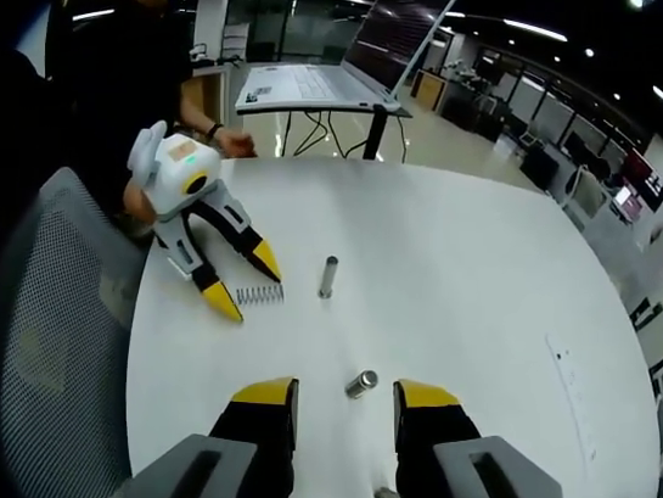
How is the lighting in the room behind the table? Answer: Dim, with some bright ceiling lights
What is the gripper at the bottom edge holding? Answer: It isn't holding anything; a small metal cylinder lies on the table between its jaws.
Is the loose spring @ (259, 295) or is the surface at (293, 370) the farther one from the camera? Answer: The loose spring @ (259, 295).
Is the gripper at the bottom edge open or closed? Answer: Open
